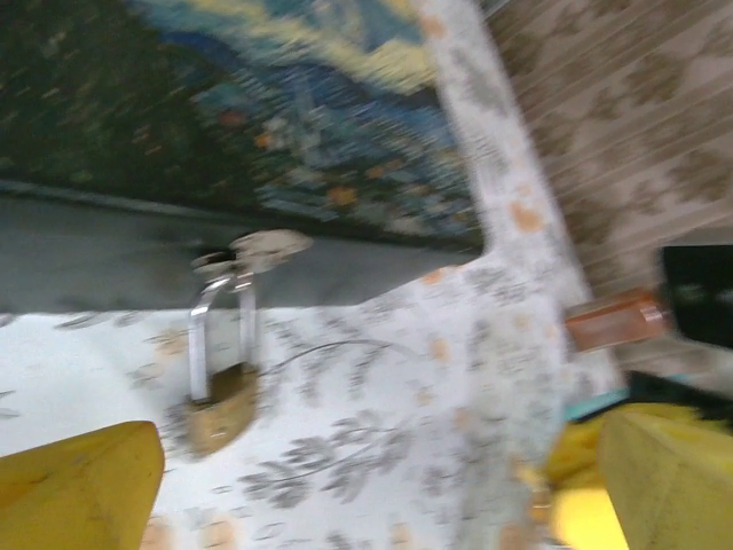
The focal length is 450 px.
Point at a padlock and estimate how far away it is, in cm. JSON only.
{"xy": [222, 407], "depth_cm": 15.5}
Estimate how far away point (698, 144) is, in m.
0.541
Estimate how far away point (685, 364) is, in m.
0.548
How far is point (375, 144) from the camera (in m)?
0.169
